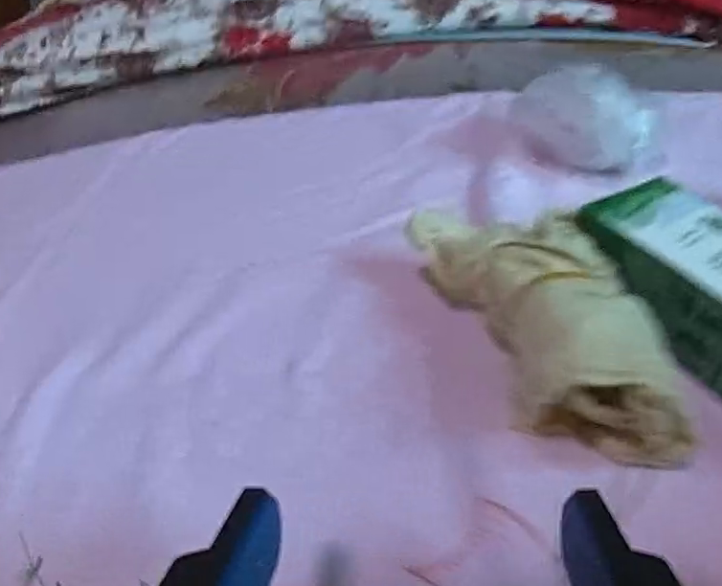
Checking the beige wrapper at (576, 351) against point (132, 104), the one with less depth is the beige wrapper at (576, 351).
